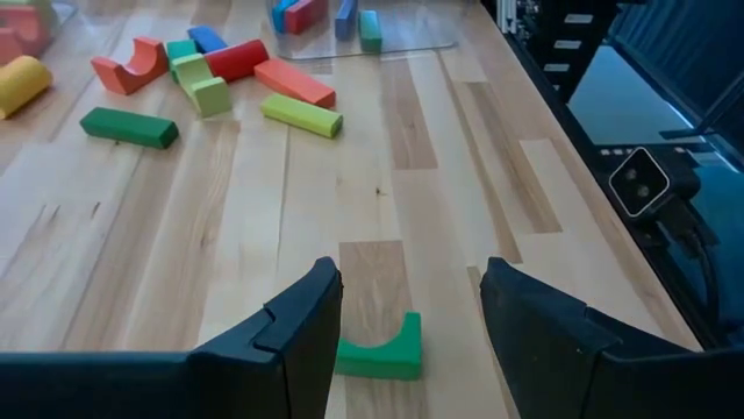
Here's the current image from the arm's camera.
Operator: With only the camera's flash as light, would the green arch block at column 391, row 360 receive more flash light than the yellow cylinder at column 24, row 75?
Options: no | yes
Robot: yes
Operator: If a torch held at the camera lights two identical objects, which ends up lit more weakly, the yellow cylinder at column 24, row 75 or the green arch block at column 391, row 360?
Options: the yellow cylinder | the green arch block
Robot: the yellow cylinder
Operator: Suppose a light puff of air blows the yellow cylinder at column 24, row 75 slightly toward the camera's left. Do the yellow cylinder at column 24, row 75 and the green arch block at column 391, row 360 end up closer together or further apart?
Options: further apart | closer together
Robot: further apart
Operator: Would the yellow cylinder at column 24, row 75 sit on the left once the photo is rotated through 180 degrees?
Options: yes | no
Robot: no
